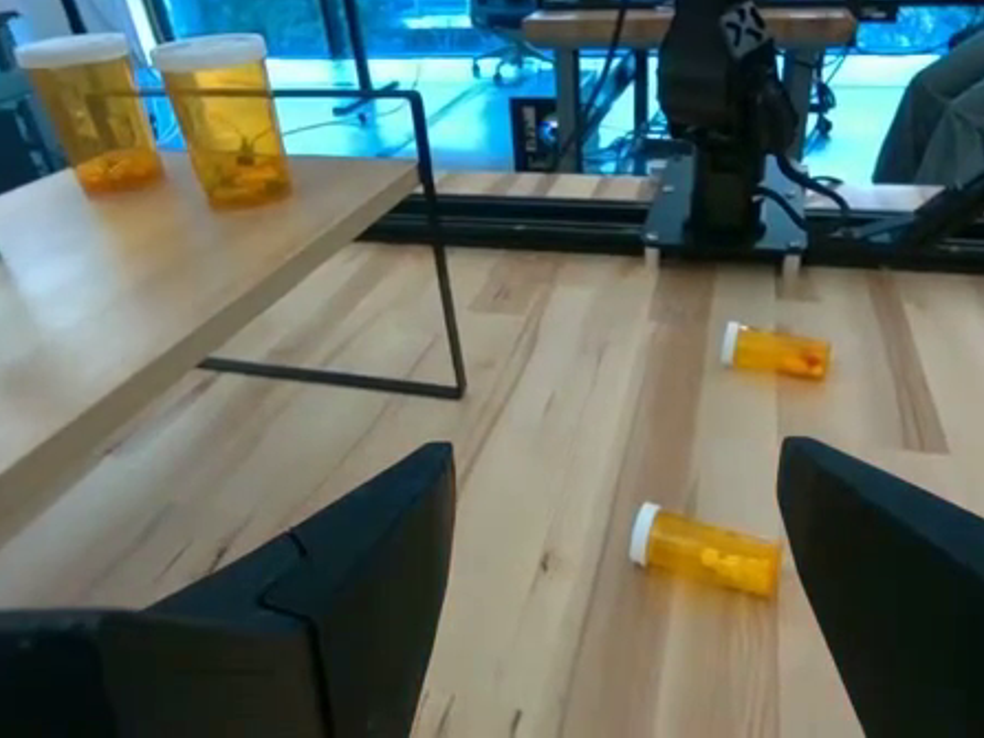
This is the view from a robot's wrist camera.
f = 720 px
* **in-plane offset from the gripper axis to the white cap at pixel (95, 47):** 8.6 inches left; 2.9 inches up
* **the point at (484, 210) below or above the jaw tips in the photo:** above
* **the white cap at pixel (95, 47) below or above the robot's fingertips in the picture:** above
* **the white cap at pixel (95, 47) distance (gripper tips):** 13.3 inches
